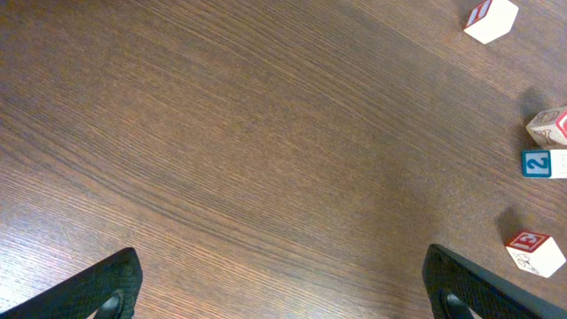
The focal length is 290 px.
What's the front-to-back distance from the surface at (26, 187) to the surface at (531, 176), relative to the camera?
Around 8 cm, I think.
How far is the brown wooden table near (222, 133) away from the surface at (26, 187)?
Somewhere around 17 cm.
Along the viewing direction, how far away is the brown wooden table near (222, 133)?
27 cm, roughly.
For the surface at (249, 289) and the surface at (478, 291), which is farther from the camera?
the surface at (249, 289)
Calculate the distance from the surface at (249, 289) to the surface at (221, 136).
approx 14 cm
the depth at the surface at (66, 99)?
Around 25 cm.
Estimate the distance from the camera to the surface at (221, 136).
About 27 cm from the camera.
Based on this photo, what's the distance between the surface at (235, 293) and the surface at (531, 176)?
It's about 34 cm.
